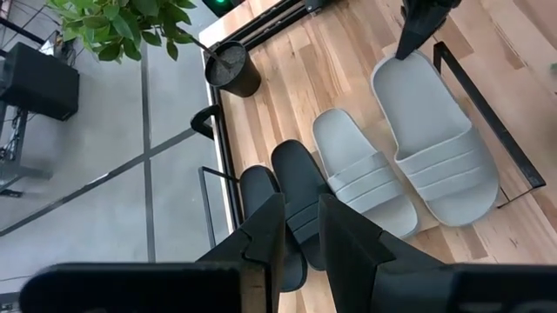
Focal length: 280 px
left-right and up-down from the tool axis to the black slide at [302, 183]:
right: 28 millimetres and down: 161 millimetres
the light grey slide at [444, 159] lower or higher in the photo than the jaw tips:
higher
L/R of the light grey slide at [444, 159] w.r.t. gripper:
right
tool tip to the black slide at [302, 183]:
406 millimetres
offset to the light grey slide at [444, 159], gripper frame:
right: 198 millimetres, down: 67 millimetres and forward: 240 millimetres
